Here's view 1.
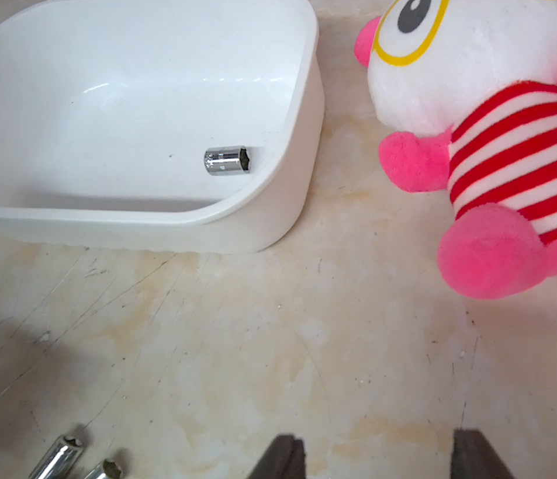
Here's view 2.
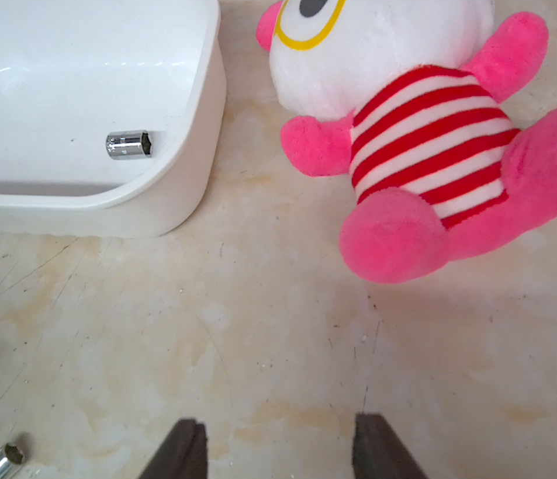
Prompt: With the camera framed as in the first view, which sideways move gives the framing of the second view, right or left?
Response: Right.

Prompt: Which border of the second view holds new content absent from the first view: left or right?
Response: Right.

